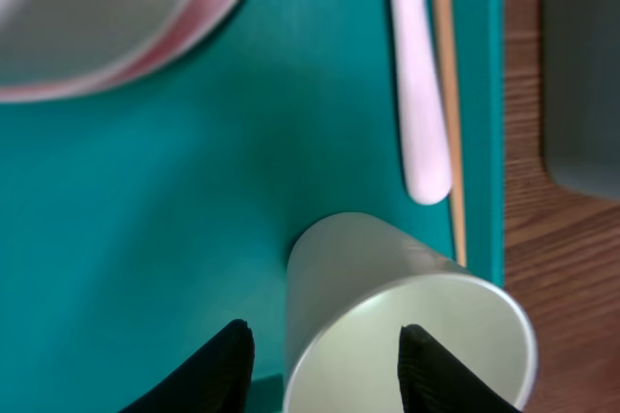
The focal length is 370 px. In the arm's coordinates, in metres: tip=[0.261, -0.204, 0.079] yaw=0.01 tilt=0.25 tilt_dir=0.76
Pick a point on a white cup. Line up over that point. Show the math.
White cup: at (373, 285)
Going straight down, the gripper lands at: (316, 316)
Offset right in the image: about 0.014 m
Offset up in the image: about 0.012 m
Image right, in the arm's axes = (cos(yaw), sin(yaw)) = (cos(0.01), sin(0.01)) = (1.000, 0.010)
Image up, in the arm's axes = (-sin(yaw), cos(yaw)) = (-0.010, 1.000)
Move = offset right * image right + offset up * image up = 0.014 * (1.000, 0.010) + 0.012 * (-0.010, 1.000) = (0.014, 0.012) m
New position = tip + move = (0.261, -0.204) + (0.014, 0.012) = (0.275, -0.192) m
Length of the move = sqrt(0.014^2 + 0.012^2) = 0.018 m
Lined up before the move (within 0.02 m)? 0.018 < 0.02, so yes
